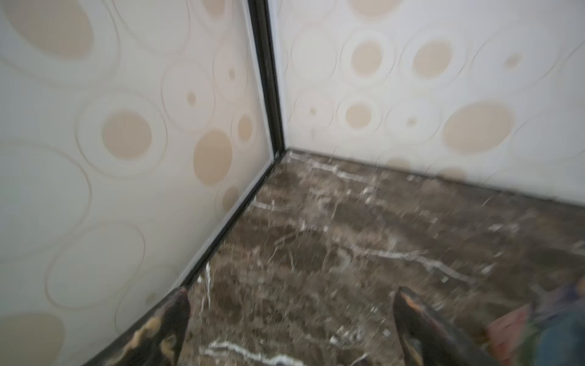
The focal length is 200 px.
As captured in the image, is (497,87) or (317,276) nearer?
(317,276)

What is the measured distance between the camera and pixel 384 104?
1.438 feet

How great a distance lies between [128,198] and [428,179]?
1.805ft

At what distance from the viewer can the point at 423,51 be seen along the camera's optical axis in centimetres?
36.0

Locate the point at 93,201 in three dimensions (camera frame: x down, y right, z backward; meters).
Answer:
(0.021, -0.232, -0.240)

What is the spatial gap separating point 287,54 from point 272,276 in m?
0.429

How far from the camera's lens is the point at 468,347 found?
0.202 feet

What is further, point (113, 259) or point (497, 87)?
point (497, 87)

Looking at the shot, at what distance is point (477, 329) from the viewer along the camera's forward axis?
0.848ft

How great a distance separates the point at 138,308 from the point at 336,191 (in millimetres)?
398

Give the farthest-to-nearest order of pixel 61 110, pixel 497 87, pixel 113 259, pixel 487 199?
pixel 487 199 > pixel 497 87 > pixel 113 259 > pixel 61 110

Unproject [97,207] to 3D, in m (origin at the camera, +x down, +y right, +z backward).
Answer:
(0.028, -0.231, -0.245)

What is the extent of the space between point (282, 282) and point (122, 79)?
1.082 feet

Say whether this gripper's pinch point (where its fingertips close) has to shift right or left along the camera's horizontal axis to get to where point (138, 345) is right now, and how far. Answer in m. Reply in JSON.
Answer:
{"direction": "left", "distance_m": 0.050}

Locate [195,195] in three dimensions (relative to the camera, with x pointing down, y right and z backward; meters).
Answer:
(0.023, -0.176, -0.380)

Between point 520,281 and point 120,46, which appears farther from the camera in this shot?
point 520,281

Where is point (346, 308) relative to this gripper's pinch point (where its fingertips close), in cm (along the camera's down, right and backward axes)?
(11.5, 7.9, -19.2)

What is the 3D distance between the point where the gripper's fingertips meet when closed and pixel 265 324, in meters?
0.231

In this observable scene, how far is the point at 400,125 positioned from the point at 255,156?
351 mm

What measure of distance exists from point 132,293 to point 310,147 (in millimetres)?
476

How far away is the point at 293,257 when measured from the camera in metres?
0.347

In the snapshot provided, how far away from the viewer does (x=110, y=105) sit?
235mm

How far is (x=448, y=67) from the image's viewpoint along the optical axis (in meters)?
0.360

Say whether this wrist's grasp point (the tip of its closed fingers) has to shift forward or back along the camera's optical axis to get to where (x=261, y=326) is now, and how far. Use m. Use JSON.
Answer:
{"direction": "forward", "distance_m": 0.185}

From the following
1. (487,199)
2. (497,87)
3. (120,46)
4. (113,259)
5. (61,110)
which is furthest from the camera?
(487,199)

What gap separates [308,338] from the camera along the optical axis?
266mm

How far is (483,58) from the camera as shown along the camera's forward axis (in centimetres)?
33.5
